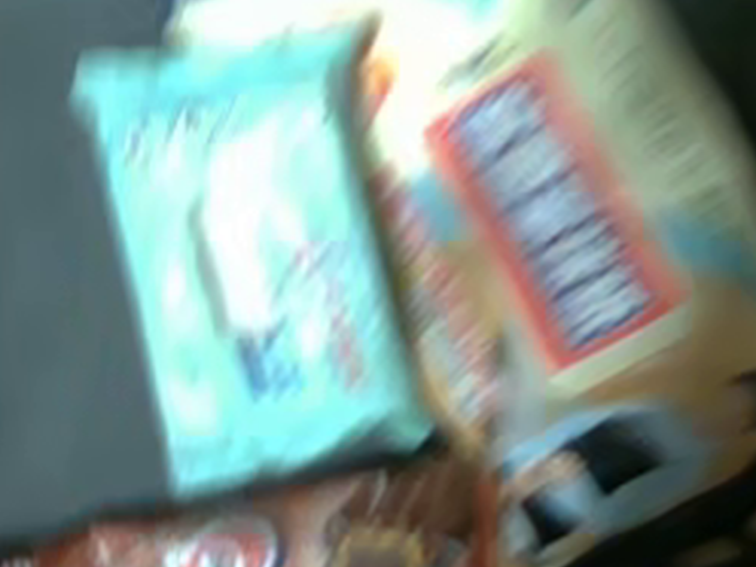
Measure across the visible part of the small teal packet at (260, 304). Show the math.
Real size ≈ 12.7 cm
Edges: (214, 48), (290, 471)
Size in pixels = √((290 − 214)² + (471 − 48)²) = 430 px
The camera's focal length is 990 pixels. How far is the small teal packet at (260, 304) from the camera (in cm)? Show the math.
Depth = focal length × real size ÷ size in pixels = 990 × 12.7 ÷ 430 = 29.2 cm
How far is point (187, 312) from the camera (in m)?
0.284
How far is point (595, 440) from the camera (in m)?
0.277
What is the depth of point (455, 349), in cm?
29.0
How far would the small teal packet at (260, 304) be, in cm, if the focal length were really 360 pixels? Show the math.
Depth = focal length × real size ÷ size in pixels = 360 × 12.7 ÷ 430 = 10.6 cm
